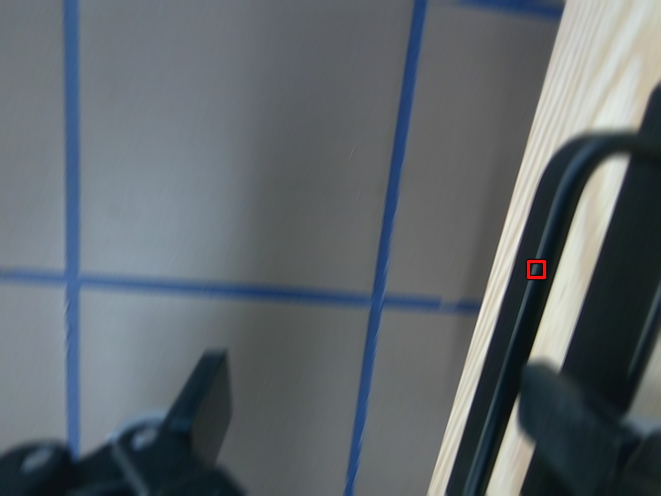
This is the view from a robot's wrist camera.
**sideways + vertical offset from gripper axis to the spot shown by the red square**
43 millimetres to the right and 37 millimetres up

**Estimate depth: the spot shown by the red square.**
About 133 millimetres

